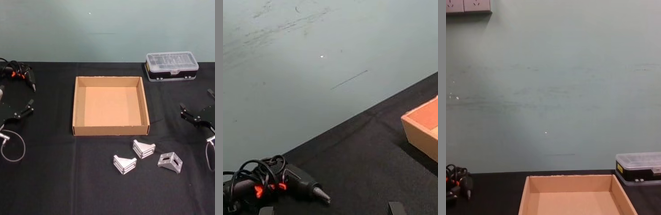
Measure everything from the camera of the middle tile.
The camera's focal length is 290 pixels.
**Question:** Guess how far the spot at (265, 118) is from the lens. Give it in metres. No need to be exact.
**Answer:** 0.71

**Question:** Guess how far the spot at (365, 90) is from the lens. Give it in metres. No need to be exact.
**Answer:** 0.78

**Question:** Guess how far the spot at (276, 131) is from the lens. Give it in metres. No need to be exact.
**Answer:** 0.73

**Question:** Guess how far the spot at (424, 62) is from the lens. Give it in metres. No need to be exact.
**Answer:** 0.82

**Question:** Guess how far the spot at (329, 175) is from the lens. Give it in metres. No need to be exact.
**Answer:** 0.37

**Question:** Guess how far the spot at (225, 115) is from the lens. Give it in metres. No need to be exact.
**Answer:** 0.68

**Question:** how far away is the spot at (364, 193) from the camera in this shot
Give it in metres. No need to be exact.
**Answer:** 0.32

